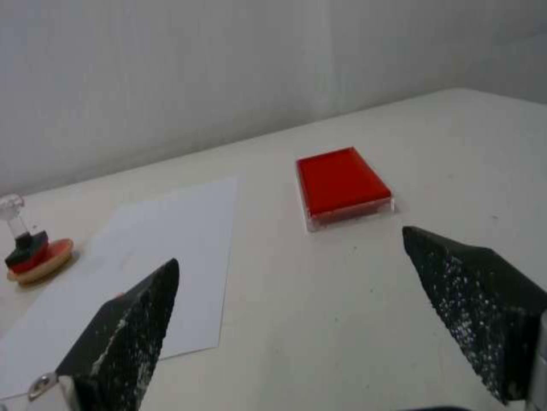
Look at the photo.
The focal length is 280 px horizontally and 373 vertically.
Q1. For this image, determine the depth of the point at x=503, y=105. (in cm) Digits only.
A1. 48.0

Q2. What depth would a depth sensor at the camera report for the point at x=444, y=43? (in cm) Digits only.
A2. 58.7

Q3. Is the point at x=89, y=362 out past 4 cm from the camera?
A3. Yes.

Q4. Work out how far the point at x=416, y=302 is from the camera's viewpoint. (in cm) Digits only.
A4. 19.9

